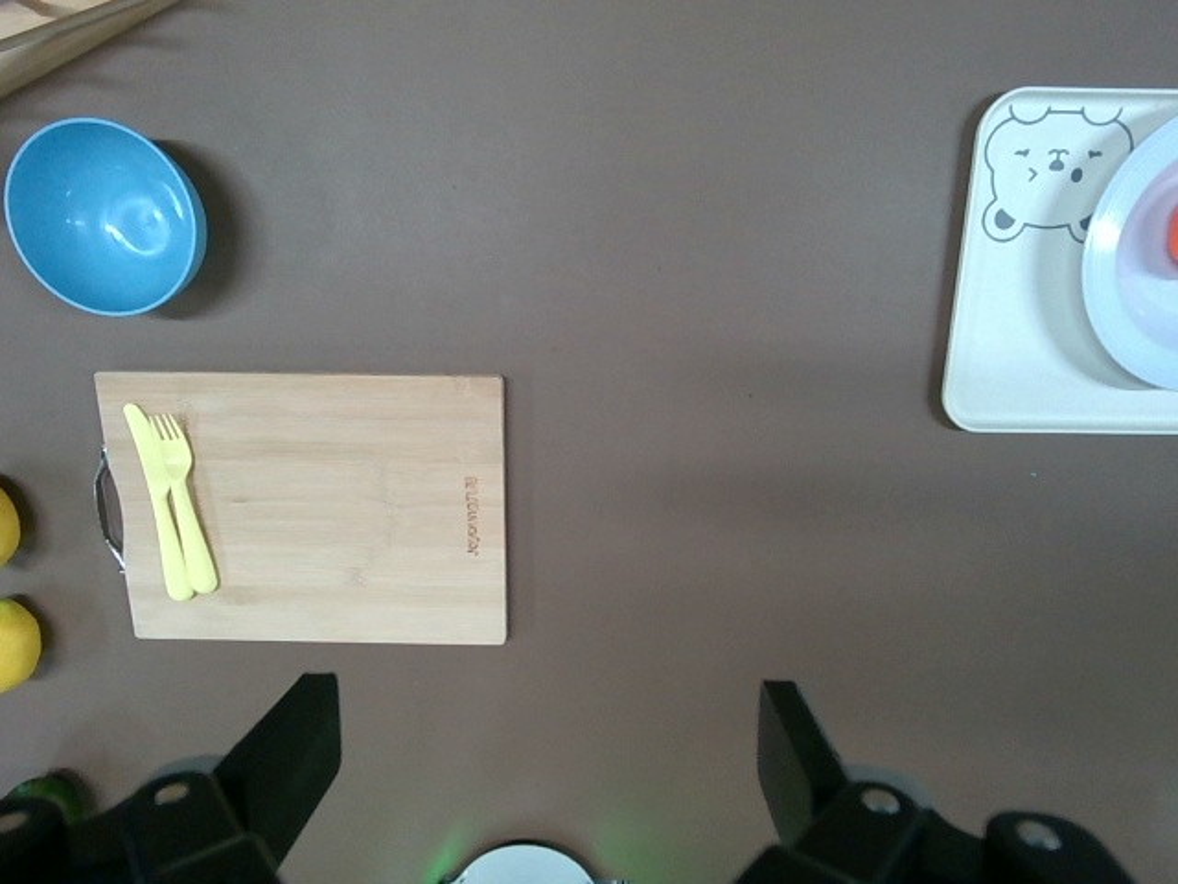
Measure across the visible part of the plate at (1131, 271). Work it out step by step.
Real size ≈ 16.9 cm
Edge pixels: (1130, 155), (1130, 371)
Size in pixels = 371 - 155 = 216 px
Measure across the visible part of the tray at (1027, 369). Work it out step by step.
Real size ≈ 26.9 cm
Edge pixels: (1059, 432), (1063, 90)
Size in pixels = √((1063 - 1059)² + (432 - 90)²) = 342 px
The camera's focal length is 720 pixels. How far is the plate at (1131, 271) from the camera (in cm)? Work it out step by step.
Distance from the camera = focal length × real size / size in pixels = 720 × 16.9 / 216 = 56.3 cm
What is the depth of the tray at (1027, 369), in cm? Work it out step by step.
Distance from the camera = focal length × real size / size in pixels = 720 × 26.9 / 342 = 56.6 cm
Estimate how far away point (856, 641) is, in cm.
64.7
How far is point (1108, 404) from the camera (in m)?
0.595
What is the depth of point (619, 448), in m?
0.603
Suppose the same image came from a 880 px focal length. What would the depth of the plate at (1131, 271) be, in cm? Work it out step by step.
Distance from the camera = focal length × real size / size in pixels = 880 × 16.9 / 216 = 68.9 cm
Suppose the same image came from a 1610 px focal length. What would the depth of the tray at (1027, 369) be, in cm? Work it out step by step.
Distance from the camera = focal length × real size / size in pixels = 1610 × 26.9 / 342 = 126.6 cm
